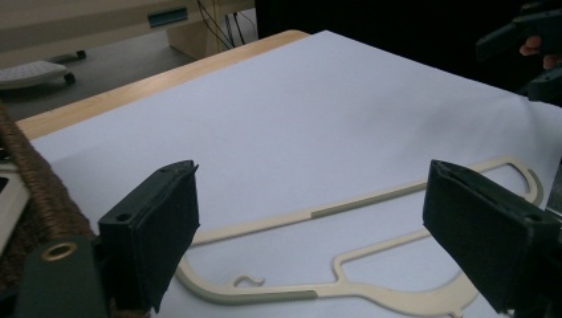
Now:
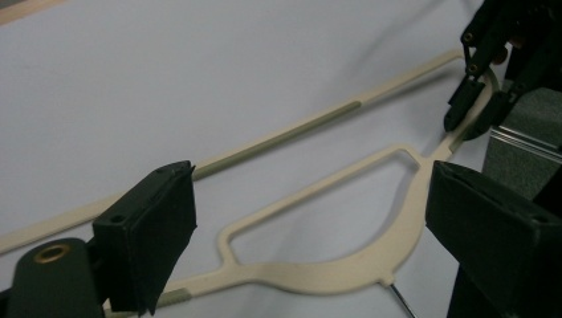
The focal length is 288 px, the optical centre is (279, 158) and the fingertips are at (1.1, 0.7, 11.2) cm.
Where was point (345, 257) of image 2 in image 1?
[425, 292]
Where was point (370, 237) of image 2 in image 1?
[443, 281]
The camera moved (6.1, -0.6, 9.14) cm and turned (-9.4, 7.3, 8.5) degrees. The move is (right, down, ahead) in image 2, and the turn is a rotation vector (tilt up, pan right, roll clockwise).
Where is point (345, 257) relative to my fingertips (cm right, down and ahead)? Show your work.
In image 1: (425, 292)
Lens distortion: small
Without the rotation = (425, 292) rotated by (9.4, -7.3, -8.5) degrees = (388, 215)
Shift in x = 388 − 345 = 43 px
Pixels from centre = 388 − 279 = 109 px
Depth = (focal length × move right − pixels from centre × move ahead) / shift = (288 × 6.1 − 109 × 9.14) / 43 = (1756.8 − 996.26) / 43 = 760.54 / 43 = 17.7 cm
Right of the camera = (x − centre x) × depth / focal length = (345 − 279) × 17.7 / 288 = 4.1 cm
Down from the camera = (y − centre y) × depth / focal length = (257 − 158) × 17.7 / 288 = 6.1 cm
Offset = (right, down, depth) − fingertips = (4.1, 6.1, 17.7) − (1.1, 0.7, 11.2) = (3.0, 5.4, 6.5) cm
Between the fingers? no
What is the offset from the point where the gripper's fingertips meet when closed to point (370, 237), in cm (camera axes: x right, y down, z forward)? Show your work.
In image 1: (443, 281)
Lens distortion: small
Without the rotation = (443, 281) rotated by (9.4, -7.3, -8.5) degrees = (402, 203)
Shift in y = 203 − 237 = -34 px
Pixels from centre = 203 − 158 = 45 px
Depth = (focal length × move down − pixels from centre × move ahead) / shift = (288 × (-0.6) − 45 × 9.14) / (-34) = (-172.8 − 411.3) / (-34) = -584.1 / (-34) = 17.2 cm
Right of the camera = (x − centre x) × depth / focal length = (370 − 279) × 17.2 / 288 = 5.4 cm
Down from the camera = (y − centre y) × depth / focal length = (237 − 158) × 17.2 / 288 = 4.7 cm
Offset = (right, down, depth) − fingertips = (5.4, 4.7, 17.2) − (1.1, 0.7, 11.2) = (4.3, 4.0, 6.0) cm
Between the fingers? no
